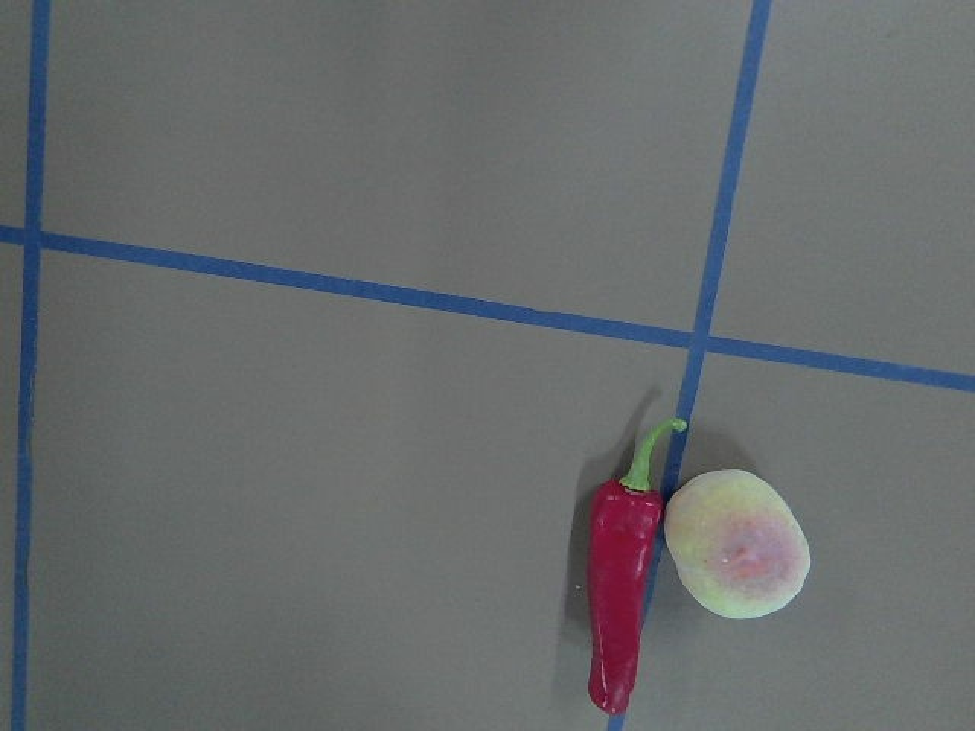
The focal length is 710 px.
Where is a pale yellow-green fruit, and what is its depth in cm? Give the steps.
Location: (736, 541)
Opposite edges: (680, 575), (791, 512)
Span in pixels = √((791 − 680)² + (575 − 512)²) = 128 px
Physical span ≈ 7.0 cm
Depth = focal length × physical span / span in pixels = 710 × 7.0 / 128 = 38.8 cm
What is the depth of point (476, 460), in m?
0.44
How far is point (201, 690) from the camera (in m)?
0.47
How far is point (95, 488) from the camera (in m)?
0.45
